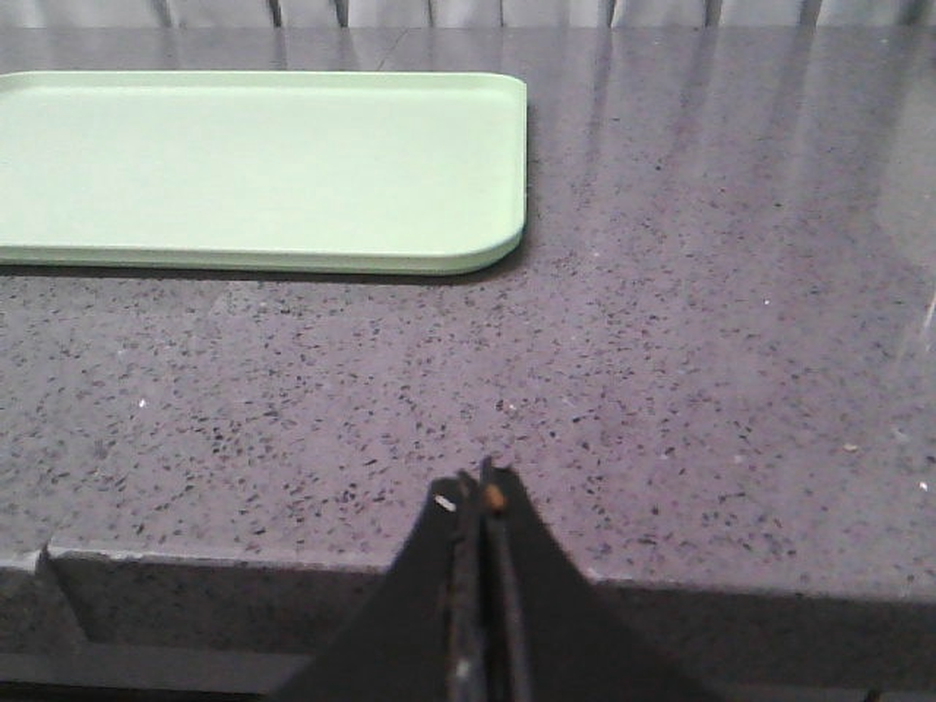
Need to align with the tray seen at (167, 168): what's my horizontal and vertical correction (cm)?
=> Translate 16.0 centimeters to the left and 1.9 centimeters up.
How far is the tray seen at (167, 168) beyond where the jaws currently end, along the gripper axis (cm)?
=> Something like 28.7 centimeters.
